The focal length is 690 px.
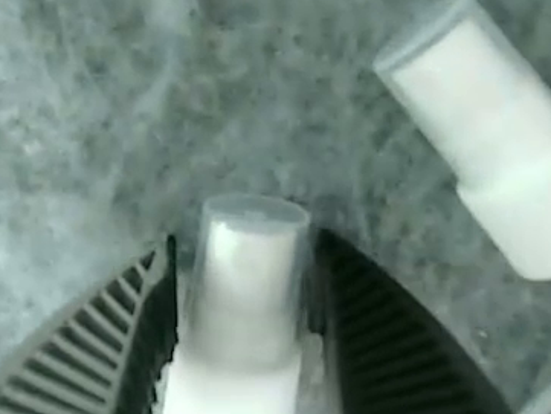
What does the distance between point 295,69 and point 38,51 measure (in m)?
0.046

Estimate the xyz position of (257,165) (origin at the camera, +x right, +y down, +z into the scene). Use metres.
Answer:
(-0.003, -0.008, 0.130)

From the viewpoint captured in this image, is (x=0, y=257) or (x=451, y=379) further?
(x=0, y=257)

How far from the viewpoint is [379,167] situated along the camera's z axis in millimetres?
130

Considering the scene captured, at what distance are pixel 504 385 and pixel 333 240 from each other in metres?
0.048

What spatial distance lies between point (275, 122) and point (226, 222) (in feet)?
0.076

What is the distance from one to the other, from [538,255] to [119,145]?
7.6cm

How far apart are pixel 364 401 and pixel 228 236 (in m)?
0.036

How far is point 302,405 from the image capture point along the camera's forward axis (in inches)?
5.87

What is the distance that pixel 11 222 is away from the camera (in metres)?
0.134

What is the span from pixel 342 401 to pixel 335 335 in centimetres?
1.4

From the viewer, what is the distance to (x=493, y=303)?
0.455 feet

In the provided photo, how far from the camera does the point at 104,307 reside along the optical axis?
4.34 inches

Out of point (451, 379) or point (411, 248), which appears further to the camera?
point (411, 248)

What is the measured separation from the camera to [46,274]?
13.8 centimetres

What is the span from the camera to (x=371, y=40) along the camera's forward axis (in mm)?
121

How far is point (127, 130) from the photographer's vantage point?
0.419 feet

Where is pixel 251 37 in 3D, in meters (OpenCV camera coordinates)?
(-0.004, -0.030, 0.122)

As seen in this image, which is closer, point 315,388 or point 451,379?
point 451,379

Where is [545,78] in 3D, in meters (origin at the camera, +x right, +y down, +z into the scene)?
(0.048, -0.023, 0.123)

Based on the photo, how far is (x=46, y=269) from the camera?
13.8 cm
